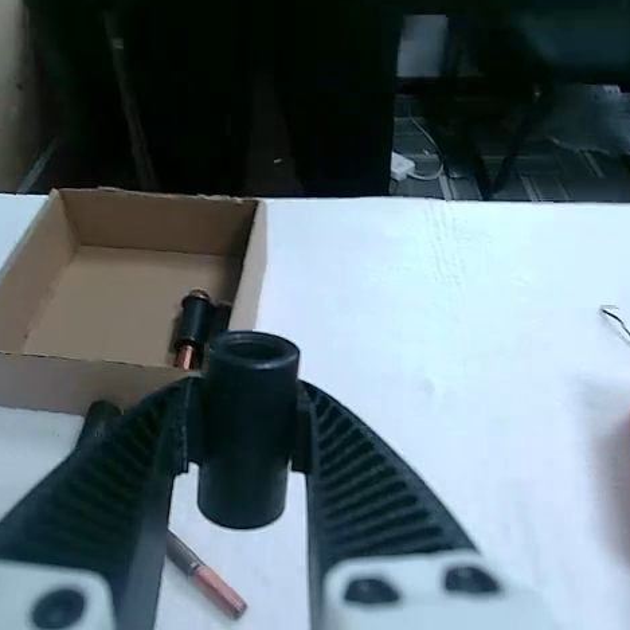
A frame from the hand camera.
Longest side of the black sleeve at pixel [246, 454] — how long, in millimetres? 45mm
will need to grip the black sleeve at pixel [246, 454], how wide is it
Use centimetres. 2.1cm
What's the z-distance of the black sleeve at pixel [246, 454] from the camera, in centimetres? 13.3cm
